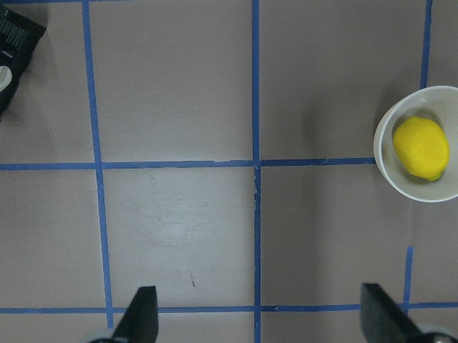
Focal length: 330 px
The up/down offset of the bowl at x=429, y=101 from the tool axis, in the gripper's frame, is 0.125 m up.
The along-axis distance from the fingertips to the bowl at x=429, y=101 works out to 0.314 m.
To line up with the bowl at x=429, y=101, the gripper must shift right.
